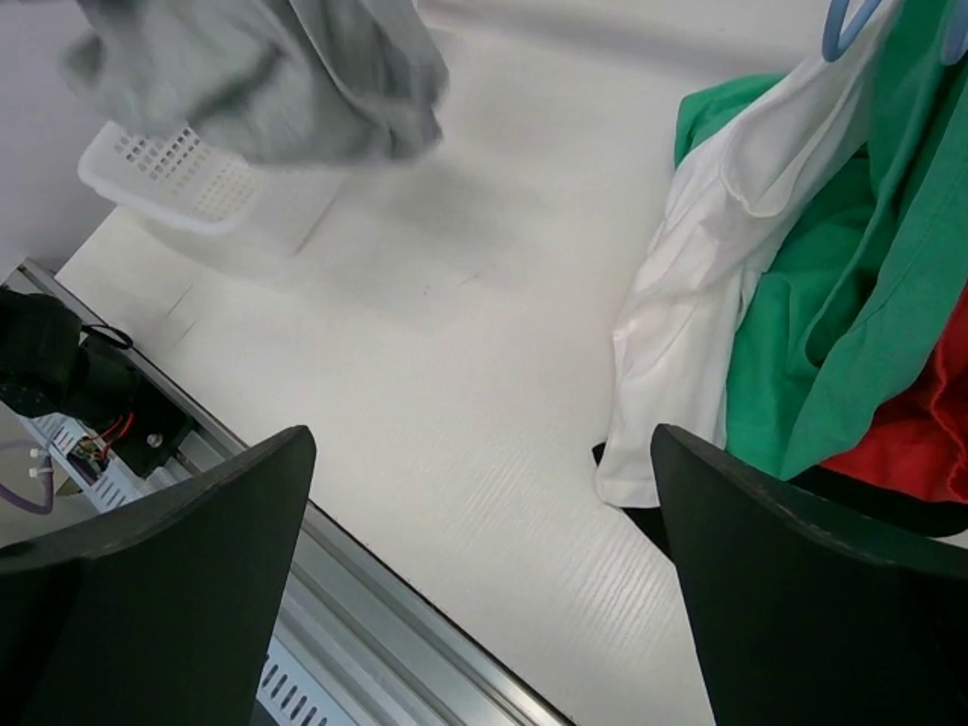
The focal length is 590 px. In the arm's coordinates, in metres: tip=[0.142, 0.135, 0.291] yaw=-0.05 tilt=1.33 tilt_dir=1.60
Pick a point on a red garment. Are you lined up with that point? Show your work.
Red garment: pixel (912, 452)
Spot straight below the gripper: (605, 568)
Offset right in the image ≈ 0.175 m
Offset up in the image ≈ 0.046 m
Image right, in the arm's axes = (cos(yaw), sin(yaw)) = (cos(-0.05), sin(-0.05)) = (0.999, -0.050)
Image up, in the arm's axes = (-sin(yaw), cos(yaw)) = (0.050, 0.999)
Move = offset right × image right + offset up × image up = 0.175 × (0.999, -0.050) + 0.046 × (0.050, 0.999) = (0.177, 0.037) m
Target = tip + move = (0.142, 0.135) + (0.177, 0.037) = (0.319, 0.172) m
Length of the move = √(0.177² + 0.037²) = 0.181 m
Lined up (within 0.02 m)? 0.181 ≥ 0.02, so no
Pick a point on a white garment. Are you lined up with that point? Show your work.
White garment: pixel (744, 185)
Spot straight below the gripper: (605, 568)
Offset right in the image ≈ 0.099 m
Offset up in the image ≈ 0.152 m
Image right, in the arm's axes = (cos(yaw), sin(yaw)) = (cos(-0.05), sin(-0.05)) = (0.999, -0.050)
Image up, in the arm's axes = (-sin(yaw), cos(yaw)) = (0.050, 0.999)
Move = offset right × image right + offset up × image up = 0.099 × (0.999, -0.050) + 0.152 × (0.050, 0.999) = (0.107, 0.147) m
Target = tip + move = (0.142, 0.135) + (0.107, 0.147) = (0.249, 0.282) m
Length of the move = √(0.107² + 0.147²) = 0.182 m
Lined up (within 0.02 m)? 0.182 ≥ 0.02, so no
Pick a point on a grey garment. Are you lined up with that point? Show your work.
Grey garment: pixel (280, 82)
Spot straight below the gripper: (605, 568)
Offset right in the image ≈ -0.116 m
Offset up in the image ≈ 0.207 m
Image right, in the arm's axes = (cos(yaw), sin(yaw)) = (cos(-0.05), sin(-0.05)) = (0.999, -0.050)
Image up, in the arm's axes = (-sin(yaw), cos(yaw)) = (0.050, 0.999)
Move = offset right × image right + offset up × image up = -0.116 × (0.999, -0.050) + 0.207 × (0.050, 0.999) = (-0.106, 0.213) m
Target = tip + move = (0.142, 0.135) + (-0.106, 0.213) = (0.036, 0.348) m
Length of the move = √((-0.106)² + 0.213²) = 0.238 m
Lined up (within 0.02 m)? 0.238 ≥ 0.02, so no
